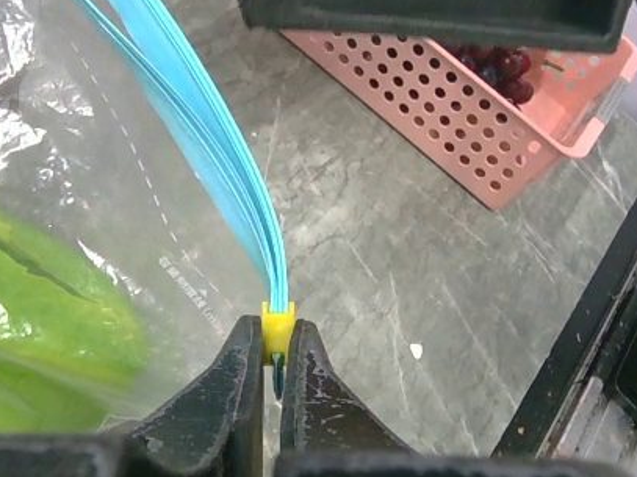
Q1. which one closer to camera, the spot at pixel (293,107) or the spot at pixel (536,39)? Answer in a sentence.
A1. Between the spot at pixel (293,107) and the spot at pixel (536,39), the one more in the foreground is the spot at pixel (536,39).

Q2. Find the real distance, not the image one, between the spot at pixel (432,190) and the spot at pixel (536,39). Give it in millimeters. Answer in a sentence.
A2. A straight line from the spot at pixel (432,190) to the spot at pixel (536,39) would be 333 mm long.

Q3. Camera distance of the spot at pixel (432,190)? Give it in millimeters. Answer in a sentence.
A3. The spot at pixel (432,190) sits 463 mm from the camera.

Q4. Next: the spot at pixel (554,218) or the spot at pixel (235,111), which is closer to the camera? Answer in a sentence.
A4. In this photo, of the spot at pixel (554,218) and the spot at pixel (235,111), the one closer to the camera is the spot at pixel (235,111).

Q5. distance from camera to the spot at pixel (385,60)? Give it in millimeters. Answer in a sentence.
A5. Along the camera's viewing axis, the spot at pixel (385,60) is 447 mm out.

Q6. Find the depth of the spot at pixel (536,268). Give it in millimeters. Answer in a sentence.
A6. The range from the camera to the spot at pixel (536,268) is 461 mm.

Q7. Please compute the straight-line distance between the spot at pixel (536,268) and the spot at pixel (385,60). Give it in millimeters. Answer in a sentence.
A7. The vector from the spot at pixel (536,268) to the spot at pixel (385,60) has a length of 190 mm.

